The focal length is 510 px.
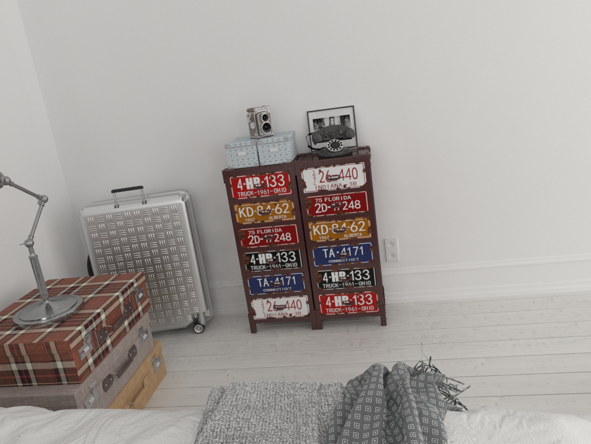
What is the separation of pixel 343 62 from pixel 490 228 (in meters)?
1.20

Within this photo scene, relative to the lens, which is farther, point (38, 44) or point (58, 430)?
point (38, 44)

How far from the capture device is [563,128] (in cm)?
261

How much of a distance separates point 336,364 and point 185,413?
45.8 inches

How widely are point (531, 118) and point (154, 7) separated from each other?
2.05 meters

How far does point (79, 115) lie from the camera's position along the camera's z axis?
295 centimetres

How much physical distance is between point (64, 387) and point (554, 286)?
2489 mm

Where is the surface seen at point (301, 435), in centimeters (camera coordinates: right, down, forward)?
(1, 48, 115)

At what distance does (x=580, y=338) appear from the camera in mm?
2380

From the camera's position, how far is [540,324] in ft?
8.37

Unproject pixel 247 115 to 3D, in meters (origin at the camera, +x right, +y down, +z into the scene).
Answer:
(-0.25, -0.55, 2.67)

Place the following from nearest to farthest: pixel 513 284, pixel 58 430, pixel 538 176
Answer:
pixel 58 430, pixel 538 176, pixel 513 284

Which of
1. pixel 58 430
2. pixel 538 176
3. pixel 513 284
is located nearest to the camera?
pixel 58 430

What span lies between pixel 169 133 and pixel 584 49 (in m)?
2.19

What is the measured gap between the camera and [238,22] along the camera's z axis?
8.79ft

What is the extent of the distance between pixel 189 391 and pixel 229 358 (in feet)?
1.00

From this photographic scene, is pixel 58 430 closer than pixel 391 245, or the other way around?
pixel 58 430

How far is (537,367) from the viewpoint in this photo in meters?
2.21

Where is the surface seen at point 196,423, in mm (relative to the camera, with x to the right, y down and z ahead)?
(-254, 516, 1313)

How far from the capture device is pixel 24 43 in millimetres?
2837

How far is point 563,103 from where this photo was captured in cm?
258

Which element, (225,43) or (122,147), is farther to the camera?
(122,147)

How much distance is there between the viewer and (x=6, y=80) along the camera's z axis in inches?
105
